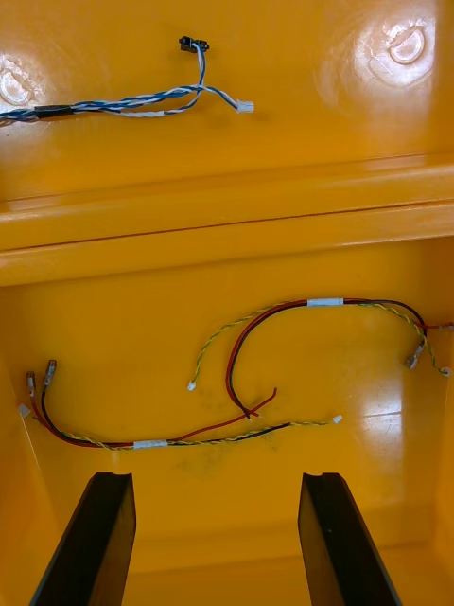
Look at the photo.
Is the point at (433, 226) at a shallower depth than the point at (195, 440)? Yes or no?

Yes.

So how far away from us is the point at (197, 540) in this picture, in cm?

29.8 centimetres.

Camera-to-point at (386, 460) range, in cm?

28.0 centimetres.

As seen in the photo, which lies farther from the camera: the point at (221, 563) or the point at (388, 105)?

The point at (221, 563).

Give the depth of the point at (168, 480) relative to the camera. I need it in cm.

27.7 centimetres.

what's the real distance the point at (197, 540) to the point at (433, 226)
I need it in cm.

28.5 centimetres.

